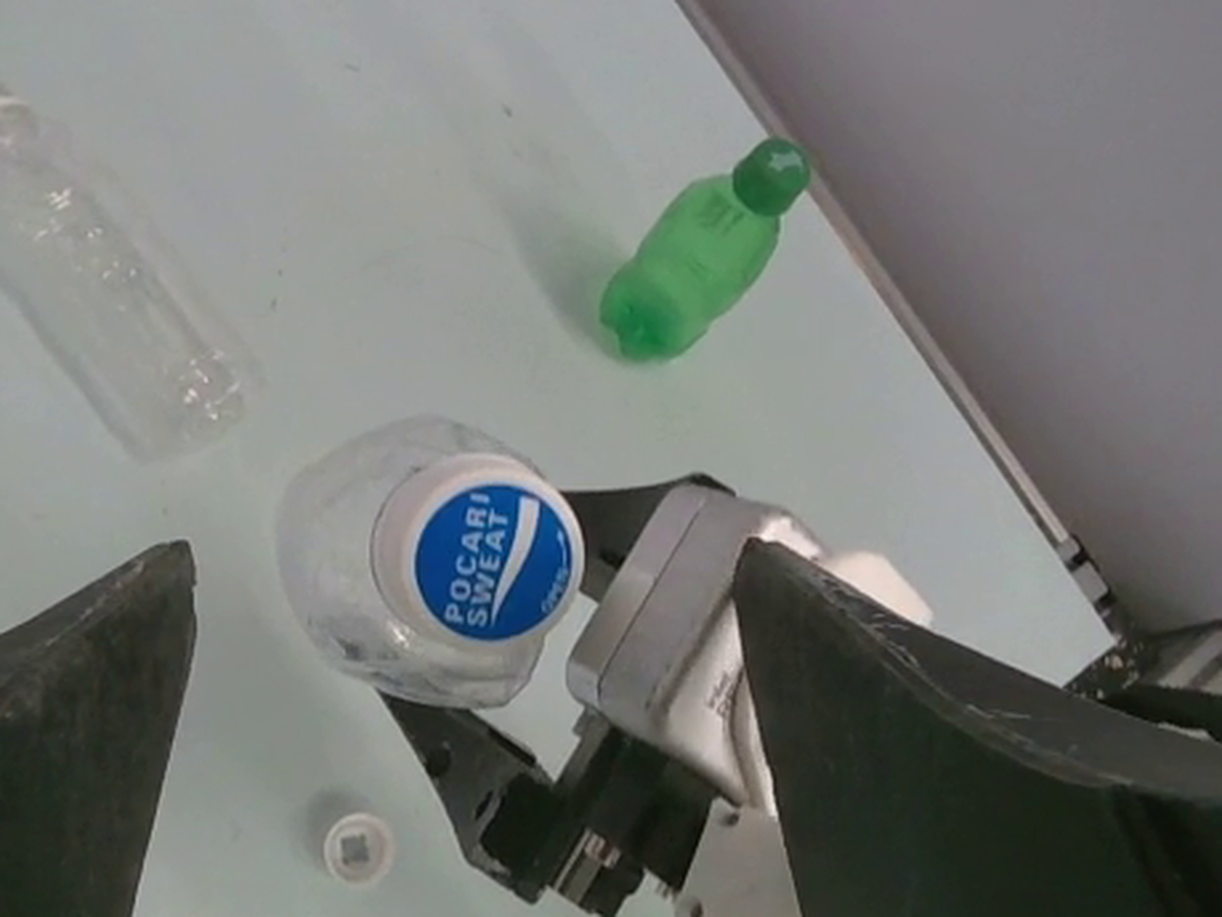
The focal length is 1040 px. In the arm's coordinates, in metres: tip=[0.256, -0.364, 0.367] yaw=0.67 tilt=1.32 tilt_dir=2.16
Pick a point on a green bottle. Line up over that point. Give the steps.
Green bottle: pixel (707, 251)
Going straight down, the gripper lands at: (434, 608)
Error right in the image ≈ 0.196 m
Error up in the image ≈ 0.262 m
Image right, in the arm's axes = (cos(yaw), sin(yaw)) = (cos(0.67), sin(0.67)) = (0.784, 0.621)
Image up, in the arm's axes = (-sin(yaw), cos(yaw)) = (-0.621, 0.784)
Move = error right × image right + error up × image up = 0.196 × (0.784, 0.621) + 0.262 × (-0.621, 0.784) = (-0.009, 0.327) m
Target = tip + move = (0.256, -0.364) + (-0.009, 0.327) = (0.247, -0.037) m
Length of the move = √((-0.009)² + 0.327²) = 0.327 m
Already lined up (within 0.02 m)? 0.327 ≥ 0.02, so no
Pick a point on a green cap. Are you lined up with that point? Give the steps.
Green cap: pixel (771, 176)
Going straight down, the gripper lands at: (434, 608)
Error right in the image ≈ 0.197 m
Error up in the image ≈ 0.262 m
Image right, in the arm's axes = (cos(yaw), sin(yaw)) = (cos(0.67), sin(0.67)) = (0.784, 0.621)
Image up, in the arm's axes = (-sin(yaw), cos(yaw)) = (-0.621, 0.784)
Move = error right × image right + error up × image up = 0.197 × (0.784, 0.621) + 0.262 × (-0.621, 0.784) = (-0.008, 0.328) m
Target = tip + move = (0.256, -0.364) + (-0.008, 0.328) = (0.248, -0.036) m
Length of the move = √((-0.008)² + 0.328²) = 0.328 m
Lined up (within 0.02 m)? 0.328 ≥ 0.02, so no
